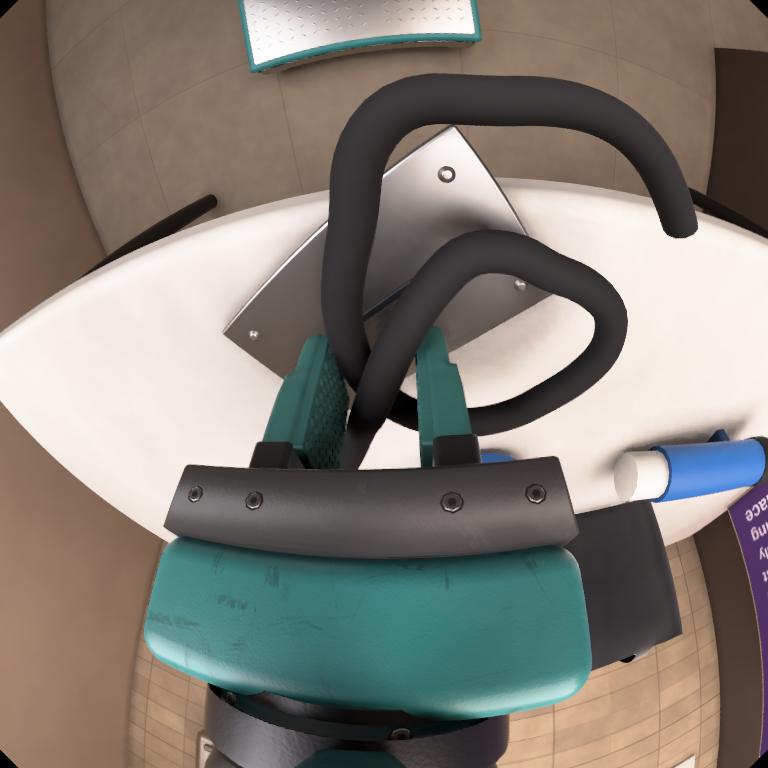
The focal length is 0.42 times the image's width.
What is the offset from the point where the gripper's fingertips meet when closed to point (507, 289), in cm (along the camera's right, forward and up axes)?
(5.8, 0.3, 3.6)

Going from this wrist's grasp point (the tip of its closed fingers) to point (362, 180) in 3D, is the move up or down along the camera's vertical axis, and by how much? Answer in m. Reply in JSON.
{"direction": "up", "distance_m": 0.042}

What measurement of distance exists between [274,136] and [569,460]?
3.357 feet

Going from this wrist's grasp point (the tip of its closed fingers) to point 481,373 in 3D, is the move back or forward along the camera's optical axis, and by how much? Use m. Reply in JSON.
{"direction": "forward", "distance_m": 0.051}

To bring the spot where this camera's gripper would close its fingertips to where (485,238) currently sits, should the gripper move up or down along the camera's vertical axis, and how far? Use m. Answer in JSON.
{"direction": "up", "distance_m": 0.034}

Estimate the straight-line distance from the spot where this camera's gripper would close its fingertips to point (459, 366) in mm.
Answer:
66

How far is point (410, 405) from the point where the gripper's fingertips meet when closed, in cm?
2.1

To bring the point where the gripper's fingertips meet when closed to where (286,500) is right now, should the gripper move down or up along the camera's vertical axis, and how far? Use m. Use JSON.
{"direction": "down", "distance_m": 0.033}

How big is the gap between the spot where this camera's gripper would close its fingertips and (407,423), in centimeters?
2.8

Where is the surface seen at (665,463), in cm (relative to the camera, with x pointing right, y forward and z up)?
(26.4, 21.1, -7.5)

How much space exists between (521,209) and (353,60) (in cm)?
90.3

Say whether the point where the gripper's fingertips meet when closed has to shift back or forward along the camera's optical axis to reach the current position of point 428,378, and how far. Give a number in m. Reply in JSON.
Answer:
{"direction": "back", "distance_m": 0.035}

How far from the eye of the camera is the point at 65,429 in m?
0.272

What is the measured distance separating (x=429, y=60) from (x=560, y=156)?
47.2cm

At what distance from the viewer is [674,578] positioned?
723 mm

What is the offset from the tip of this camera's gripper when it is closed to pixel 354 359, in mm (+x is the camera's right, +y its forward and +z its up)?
(-8, -19, 2)

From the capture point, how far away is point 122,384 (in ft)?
0.661

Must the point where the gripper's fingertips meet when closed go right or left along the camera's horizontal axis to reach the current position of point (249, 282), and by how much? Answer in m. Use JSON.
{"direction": "left", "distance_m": 0.065}

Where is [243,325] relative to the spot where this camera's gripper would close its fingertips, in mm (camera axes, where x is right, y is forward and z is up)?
(-71, 21, 23)

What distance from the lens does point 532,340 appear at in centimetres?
16.3
